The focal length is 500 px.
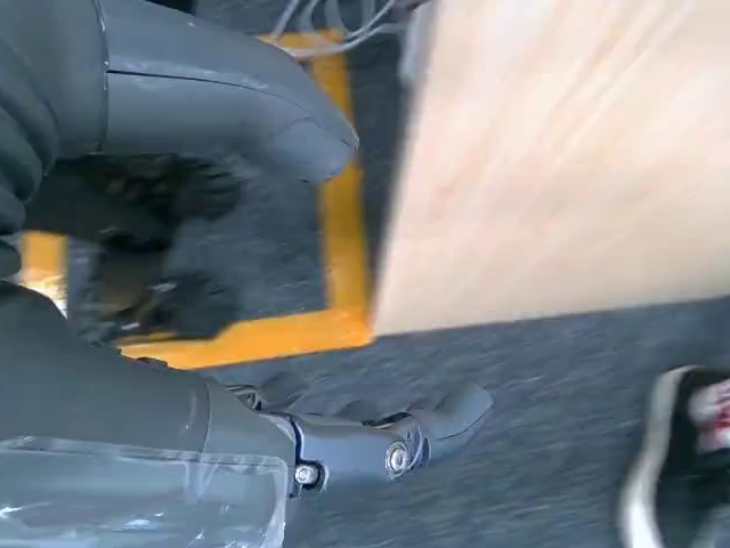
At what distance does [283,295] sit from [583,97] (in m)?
0.60

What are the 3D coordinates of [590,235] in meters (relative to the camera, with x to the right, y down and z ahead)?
(0.190, -0.032, 0.417)

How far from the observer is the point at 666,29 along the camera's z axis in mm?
194

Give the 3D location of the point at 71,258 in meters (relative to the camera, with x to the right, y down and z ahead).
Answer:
(-0.476, -0.025, 0.790)

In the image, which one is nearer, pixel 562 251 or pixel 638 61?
pixel 638 61

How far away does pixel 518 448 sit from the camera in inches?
28.34

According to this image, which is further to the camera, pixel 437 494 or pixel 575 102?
pixel 437 494

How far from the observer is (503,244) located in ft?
1.36

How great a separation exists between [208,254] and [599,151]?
641 mm

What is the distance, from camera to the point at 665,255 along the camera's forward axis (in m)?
0.51

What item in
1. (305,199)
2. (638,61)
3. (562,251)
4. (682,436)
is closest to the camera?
(638,61)

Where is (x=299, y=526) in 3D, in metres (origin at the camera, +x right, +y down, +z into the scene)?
(-0.091, 0.350, 0.677)

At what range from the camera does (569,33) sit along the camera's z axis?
189 mm

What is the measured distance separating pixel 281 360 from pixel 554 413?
418mm

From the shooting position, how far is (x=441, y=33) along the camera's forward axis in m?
0.18

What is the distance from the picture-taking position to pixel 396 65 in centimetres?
91.0

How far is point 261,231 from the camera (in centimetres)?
80.6

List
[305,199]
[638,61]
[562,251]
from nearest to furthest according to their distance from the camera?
[638,61] < [562,251] < [305,199]

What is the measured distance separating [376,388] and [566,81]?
1.921 ft

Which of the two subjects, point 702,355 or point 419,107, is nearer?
point 419,107

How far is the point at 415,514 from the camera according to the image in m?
0.69

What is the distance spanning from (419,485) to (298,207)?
0.47 meters

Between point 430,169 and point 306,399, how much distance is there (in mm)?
532
